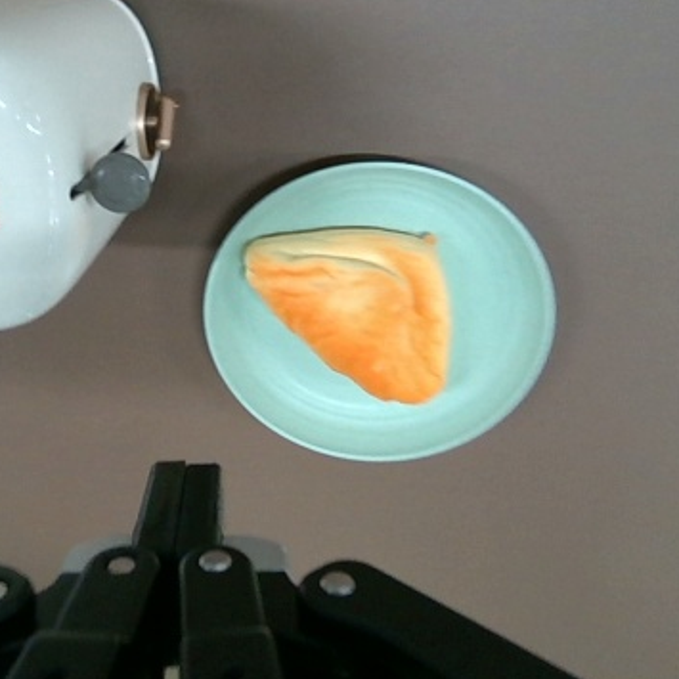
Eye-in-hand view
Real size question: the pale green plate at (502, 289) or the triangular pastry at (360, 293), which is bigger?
The pale green plate

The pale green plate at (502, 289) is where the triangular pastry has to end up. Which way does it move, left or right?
Right

